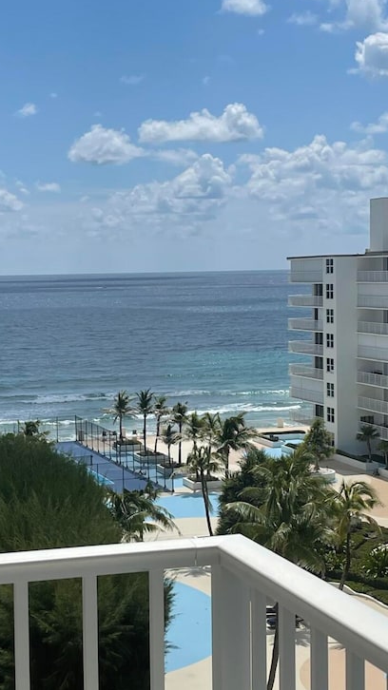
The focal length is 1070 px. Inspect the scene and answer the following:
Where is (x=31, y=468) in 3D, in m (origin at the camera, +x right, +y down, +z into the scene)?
(-3.45, 2.63, 22.67)

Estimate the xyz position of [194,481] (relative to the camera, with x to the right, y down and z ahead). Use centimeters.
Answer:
(2, 544, 4253)

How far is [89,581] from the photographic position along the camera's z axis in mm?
1679

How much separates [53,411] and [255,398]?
14933 millimetres

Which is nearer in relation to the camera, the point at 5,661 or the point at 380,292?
the point at 5,661

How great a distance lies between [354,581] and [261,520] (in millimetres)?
8946

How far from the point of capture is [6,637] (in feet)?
52.3

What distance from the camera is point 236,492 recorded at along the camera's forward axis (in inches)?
1402

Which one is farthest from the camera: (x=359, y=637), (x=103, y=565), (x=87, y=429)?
(x=87, y=429)

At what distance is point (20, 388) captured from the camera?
73428mm

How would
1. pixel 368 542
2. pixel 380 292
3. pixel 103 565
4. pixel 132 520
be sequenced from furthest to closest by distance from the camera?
1. pixel 380 292
2. pixel 368 542
3. pixel 132 520
4. pixel 103 565

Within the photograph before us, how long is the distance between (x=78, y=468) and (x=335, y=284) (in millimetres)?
31649

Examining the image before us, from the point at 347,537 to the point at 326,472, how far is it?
2006cm

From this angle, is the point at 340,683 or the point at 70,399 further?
the point at 70,399

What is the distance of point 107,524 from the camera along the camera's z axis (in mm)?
20132

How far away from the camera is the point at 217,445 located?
43.5 m

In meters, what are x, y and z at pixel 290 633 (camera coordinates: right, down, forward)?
(0.14, 0.41, 1.52)

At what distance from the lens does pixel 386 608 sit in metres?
27.7

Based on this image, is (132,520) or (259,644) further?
(132,520)

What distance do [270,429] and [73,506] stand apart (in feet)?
142

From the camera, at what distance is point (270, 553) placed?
1710 mm

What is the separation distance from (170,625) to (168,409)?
39.9m

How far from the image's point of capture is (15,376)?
250 ft
